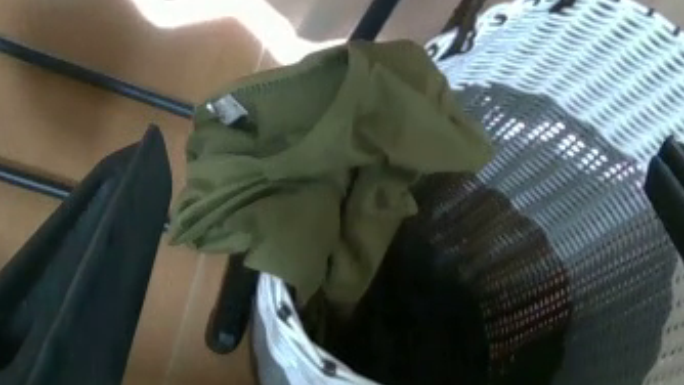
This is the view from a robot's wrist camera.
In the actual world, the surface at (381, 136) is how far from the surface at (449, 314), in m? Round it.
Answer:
0.58 m
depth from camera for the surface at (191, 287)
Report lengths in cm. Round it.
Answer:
80 cm
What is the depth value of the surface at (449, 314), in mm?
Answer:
912 mm
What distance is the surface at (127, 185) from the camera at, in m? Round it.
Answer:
0.12 m
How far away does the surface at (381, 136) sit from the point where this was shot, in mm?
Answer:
378 mm
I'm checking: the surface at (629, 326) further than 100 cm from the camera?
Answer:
No
